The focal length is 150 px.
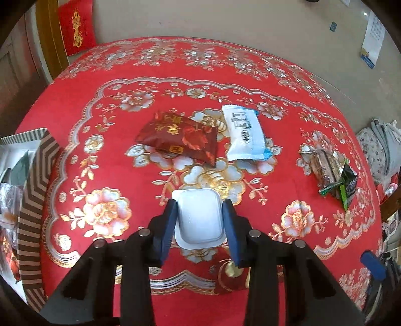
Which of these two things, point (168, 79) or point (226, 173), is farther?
point (168, 79)

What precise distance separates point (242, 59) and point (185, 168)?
339 millimetres

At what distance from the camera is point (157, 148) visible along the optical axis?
140 millimetres

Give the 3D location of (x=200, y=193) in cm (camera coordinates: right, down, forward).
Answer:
(0.2, 2.2, 11.8)

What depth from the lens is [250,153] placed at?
145mm

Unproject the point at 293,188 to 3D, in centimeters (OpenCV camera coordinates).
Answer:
(10.9, 2.7, 15.3)

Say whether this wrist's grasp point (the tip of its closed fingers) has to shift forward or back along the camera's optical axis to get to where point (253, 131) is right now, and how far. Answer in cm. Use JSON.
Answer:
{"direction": "forward", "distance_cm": 2.2}

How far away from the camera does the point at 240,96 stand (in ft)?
0.721

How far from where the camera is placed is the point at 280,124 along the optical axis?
7.96 inches

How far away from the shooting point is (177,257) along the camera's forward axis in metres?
0.108

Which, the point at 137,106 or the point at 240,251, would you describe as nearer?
the point at 240,251

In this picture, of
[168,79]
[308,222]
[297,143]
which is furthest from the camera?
[168,79]

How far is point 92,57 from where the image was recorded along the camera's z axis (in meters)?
0.269

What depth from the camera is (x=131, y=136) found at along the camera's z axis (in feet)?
0.512

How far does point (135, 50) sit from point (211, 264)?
0.445 metres

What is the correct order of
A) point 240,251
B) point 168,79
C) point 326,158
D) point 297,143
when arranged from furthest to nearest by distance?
point 168,79
point 297,143
point 326,158
point 240,251

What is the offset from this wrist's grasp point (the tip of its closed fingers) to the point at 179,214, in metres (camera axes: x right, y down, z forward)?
(-0.014, 0.002, -0.019)

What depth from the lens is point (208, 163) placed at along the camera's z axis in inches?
6.00

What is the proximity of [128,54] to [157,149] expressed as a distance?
0.296m

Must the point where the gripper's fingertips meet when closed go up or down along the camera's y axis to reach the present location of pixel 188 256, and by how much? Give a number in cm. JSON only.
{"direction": "down", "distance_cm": 4.0}

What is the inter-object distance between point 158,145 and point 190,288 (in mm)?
129

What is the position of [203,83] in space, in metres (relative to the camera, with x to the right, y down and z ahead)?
(0.008, -0.131, 0.222)

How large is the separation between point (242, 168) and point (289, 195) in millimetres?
64

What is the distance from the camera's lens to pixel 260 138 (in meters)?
0.147

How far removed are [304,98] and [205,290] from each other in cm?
38.9

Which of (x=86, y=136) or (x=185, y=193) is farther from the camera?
(x=86, y=136)

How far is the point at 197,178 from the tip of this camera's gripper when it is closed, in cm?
2.7
